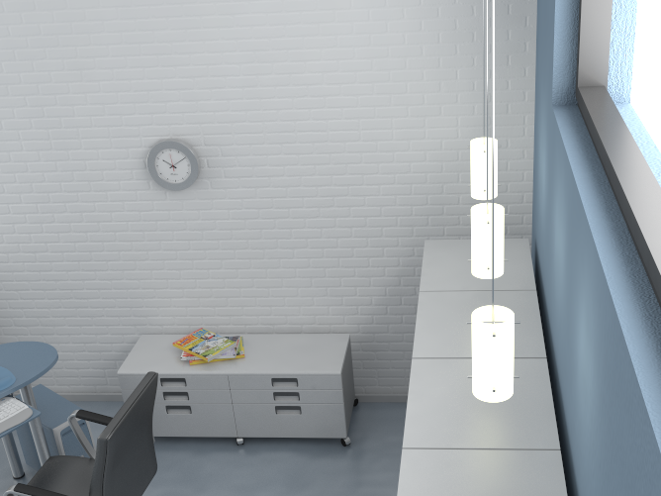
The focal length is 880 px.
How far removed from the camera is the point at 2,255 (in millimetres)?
5145

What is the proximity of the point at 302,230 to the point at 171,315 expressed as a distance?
97 cm

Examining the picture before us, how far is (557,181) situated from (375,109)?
57.8 inches

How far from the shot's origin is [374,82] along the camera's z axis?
4419mm

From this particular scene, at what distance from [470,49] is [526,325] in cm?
147

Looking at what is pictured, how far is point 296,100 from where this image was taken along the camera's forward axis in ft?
14.8

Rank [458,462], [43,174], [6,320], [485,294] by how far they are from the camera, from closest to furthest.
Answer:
1. [458,462]
2. [485,294]
3. [43,174]
4. [6,320]

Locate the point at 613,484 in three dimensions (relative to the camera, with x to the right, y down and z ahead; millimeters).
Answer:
(647, 541, 1957)

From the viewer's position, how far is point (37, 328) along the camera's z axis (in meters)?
5.32

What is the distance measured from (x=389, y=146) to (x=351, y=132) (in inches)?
8.1

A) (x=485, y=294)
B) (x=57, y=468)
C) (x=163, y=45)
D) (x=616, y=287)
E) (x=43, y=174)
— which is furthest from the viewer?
(x=43, y=174)

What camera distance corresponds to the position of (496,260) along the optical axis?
10.4 ft

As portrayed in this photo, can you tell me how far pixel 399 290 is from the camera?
488 centimetres

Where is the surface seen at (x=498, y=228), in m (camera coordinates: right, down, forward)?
(0.60, -0.07, 3.13)

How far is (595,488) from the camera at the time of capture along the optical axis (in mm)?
2250

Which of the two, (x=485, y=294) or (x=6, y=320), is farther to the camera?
(x=6, y=320)

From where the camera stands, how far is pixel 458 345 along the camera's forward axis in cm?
348

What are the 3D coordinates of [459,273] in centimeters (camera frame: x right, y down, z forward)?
(60, 12, 406)

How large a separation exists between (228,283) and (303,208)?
2.14 ft

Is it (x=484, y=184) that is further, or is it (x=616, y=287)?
(x=484, y=184)

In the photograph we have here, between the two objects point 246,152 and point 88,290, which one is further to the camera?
point 88,290

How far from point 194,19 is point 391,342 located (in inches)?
80.4

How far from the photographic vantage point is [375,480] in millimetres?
4518
